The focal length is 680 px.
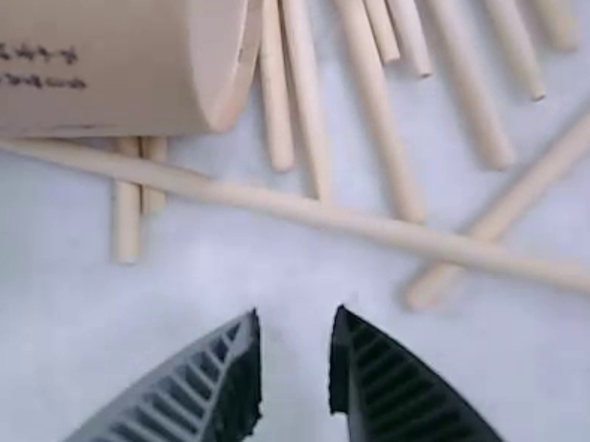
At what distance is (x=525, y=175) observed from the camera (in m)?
0.17

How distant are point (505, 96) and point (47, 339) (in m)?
0.13

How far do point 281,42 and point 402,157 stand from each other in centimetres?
4.3

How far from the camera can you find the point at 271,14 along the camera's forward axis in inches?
6.74

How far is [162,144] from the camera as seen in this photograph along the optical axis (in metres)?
0.17

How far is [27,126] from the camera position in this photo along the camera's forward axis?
13.2 cm

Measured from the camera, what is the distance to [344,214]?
0.547ft

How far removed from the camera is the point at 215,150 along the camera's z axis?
176 mm

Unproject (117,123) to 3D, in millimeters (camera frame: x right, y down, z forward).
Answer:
(-34, -19, 130)

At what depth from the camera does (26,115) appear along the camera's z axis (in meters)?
0.13

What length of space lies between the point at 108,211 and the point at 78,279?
2.0 cm

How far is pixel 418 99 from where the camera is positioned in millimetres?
173

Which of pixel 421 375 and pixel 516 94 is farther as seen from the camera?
pixel 516 94

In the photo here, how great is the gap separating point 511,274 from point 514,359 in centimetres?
2.2

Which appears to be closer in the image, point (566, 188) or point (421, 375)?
point (421, 375)

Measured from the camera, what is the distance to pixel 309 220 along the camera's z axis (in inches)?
6.60

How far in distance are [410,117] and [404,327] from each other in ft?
0.17

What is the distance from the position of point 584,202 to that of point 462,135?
0.110 ft

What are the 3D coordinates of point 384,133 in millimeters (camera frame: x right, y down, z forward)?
(22, -22, 168)

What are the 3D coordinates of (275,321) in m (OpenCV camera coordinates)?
(-0.005, 0.026, 0.174)
